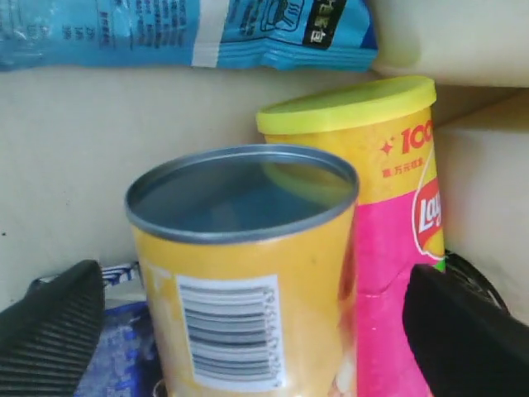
The horizontal and vertical correction to target the packet near <212, 33> is 1.8 centimetres to the left and 7.0 centimetres up.
The distance from the camera to the packet near <212, 33> comes out to 15.2 centimetres.
